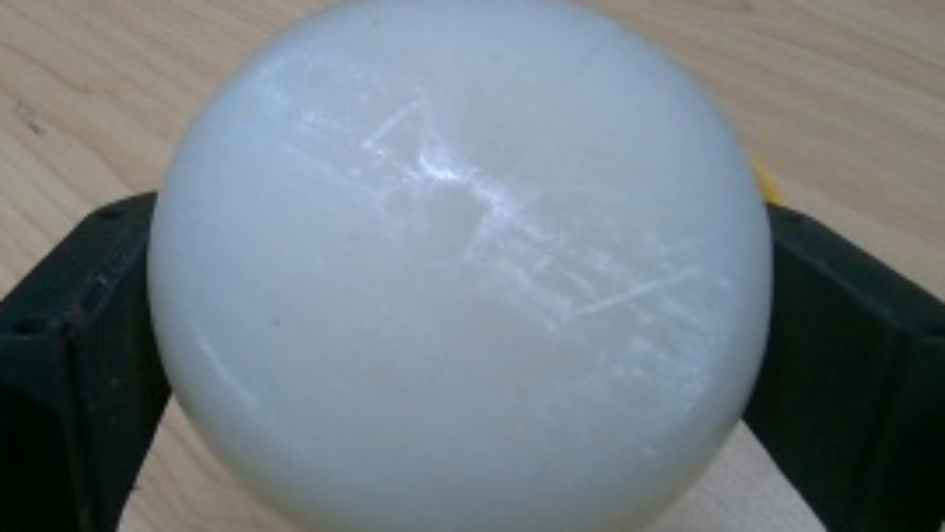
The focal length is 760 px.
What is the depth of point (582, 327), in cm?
6.9
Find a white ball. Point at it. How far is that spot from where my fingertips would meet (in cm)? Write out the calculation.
Where the fingertips would meet: pixel (436, 257), depth: about 11.2 cm
White ball: pixel (463, 229), depth: about 7.1 cm
Forward = object depth - fingertip depth = 7.1 - 11.2 = -4.1 cm
Right of the fingertips: about -0.1 cm
Down from the fingertips: about -0.5 cm
Total distance = sqrt(forward^2 + right^2 + down^2) = sqrt((-4.1)^2 + (-0.1)^2 + (-0.5)^2) = 4.1 cm
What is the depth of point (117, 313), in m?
0.076
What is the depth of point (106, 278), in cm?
7.6
